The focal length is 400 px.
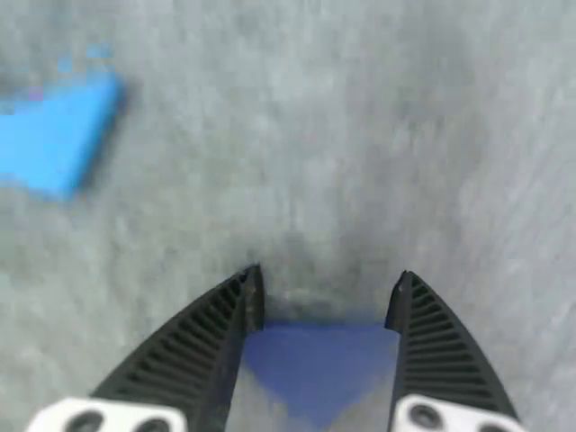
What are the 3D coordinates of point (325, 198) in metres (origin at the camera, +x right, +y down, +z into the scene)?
(0.009, -0.006, 0.132)

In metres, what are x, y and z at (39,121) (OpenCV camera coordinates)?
(-0.062, -0.023, 0.097)

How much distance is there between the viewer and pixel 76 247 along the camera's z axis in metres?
0.110

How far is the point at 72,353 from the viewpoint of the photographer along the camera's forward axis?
11.3 centimetres

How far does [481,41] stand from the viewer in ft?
0.478

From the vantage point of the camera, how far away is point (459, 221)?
0.487 feet

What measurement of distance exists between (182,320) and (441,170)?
100 mm

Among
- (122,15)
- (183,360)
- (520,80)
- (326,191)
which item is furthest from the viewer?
(520,80)

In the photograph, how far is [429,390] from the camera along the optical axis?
82mm

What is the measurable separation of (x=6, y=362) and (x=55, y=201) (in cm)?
4.5

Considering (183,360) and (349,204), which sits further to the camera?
(349,204)

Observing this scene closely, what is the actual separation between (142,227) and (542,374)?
0.169 m

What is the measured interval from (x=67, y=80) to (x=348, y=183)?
0.085 meters

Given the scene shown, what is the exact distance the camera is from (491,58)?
0.148 meters

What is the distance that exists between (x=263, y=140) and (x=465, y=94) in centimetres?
7.6

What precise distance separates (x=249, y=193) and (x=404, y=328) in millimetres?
59

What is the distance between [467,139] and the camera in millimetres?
147

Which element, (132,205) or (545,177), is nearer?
(132,205)

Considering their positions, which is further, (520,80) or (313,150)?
(520,80)

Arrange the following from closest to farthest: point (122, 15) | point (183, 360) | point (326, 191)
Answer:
point (183, 360), point (122, 15), point (326, 191)

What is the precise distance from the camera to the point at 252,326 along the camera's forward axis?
0.114m

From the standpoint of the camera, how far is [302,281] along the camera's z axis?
13.2cm

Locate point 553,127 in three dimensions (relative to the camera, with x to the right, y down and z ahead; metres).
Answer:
(0.100, -0.035, 0.160)
